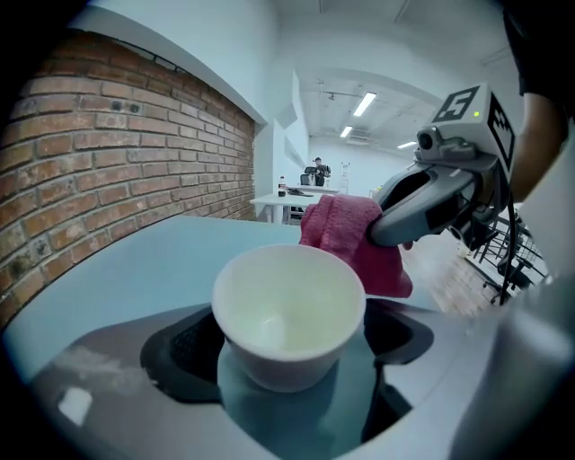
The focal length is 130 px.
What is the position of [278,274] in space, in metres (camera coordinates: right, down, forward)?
(-0.008, 0.026, 0.088)

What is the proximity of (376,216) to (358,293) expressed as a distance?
0.225ft

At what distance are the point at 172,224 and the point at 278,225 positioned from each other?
0.382 m

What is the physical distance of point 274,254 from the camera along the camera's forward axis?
0.095 m

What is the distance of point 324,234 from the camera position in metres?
0.110

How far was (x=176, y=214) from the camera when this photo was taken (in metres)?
0.494

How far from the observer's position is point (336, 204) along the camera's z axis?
4.51 inches

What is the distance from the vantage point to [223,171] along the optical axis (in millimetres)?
771

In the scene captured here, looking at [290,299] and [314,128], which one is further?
[314,128]

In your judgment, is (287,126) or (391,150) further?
(391,150)

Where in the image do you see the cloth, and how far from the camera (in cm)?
(355,238), 11.1 cm

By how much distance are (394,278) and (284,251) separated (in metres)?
0.116

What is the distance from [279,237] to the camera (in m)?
0.338

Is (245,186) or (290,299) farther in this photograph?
(245,186)

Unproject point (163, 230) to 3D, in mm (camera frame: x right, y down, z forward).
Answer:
(-407, -15, 345)

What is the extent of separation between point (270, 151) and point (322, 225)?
125.3 centimetres

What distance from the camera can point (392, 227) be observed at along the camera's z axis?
0.092 meters

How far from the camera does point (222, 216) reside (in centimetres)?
83.6
